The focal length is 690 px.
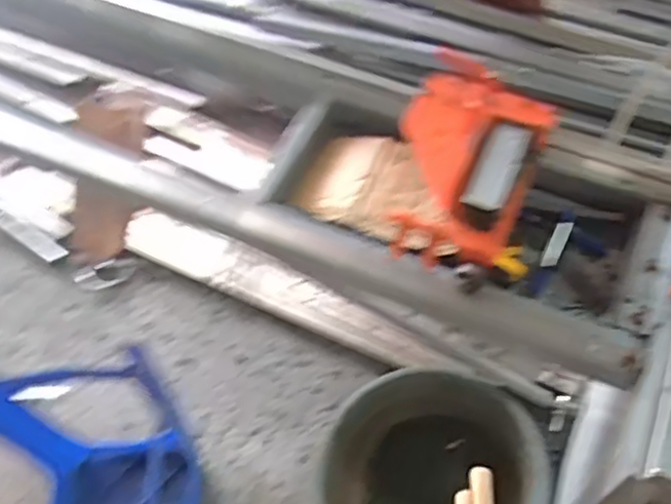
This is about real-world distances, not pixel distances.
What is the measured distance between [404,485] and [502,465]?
19.3 cm

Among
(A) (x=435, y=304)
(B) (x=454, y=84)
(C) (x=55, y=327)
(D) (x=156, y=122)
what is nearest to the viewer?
(A) (x=435, y=304)

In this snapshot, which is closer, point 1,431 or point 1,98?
point 1,431

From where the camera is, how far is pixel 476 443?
133.4cm

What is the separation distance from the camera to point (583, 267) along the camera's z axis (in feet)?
2.946

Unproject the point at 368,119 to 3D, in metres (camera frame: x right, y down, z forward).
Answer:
(0.052, -0.197, 1.023)

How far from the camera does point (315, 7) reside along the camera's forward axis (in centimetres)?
195.7

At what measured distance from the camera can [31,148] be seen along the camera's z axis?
102.5cm

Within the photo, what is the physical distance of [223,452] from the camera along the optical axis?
146.6cm

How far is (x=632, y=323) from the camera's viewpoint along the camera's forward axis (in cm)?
79.1

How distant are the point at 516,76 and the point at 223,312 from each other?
914 millimetres

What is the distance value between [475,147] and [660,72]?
0.998 metres

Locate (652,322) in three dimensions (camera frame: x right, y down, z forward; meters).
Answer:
(0.369, 0.083, 0.767)

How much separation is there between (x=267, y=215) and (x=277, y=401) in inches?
26.35

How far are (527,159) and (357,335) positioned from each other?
74.7 centimetres

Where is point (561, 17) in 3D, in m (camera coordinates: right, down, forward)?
(0.611, -0.632, 1.784)

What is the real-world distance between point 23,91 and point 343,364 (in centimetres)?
126.9

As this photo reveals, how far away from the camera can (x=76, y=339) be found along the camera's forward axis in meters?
1.675

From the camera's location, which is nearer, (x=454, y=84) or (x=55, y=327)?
(x=454, y=84)

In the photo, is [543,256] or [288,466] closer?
[543,256]

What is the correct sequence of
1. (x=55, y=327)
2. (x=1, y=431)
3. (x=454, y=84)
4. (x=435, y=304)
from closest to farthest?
(x=435, y=304) < (x=454, y=84) < (x=1, y=431) < (x=55, y=327)

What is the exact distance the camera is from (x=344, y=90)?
1.006 metres

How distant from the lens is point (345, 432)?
51.81 inches
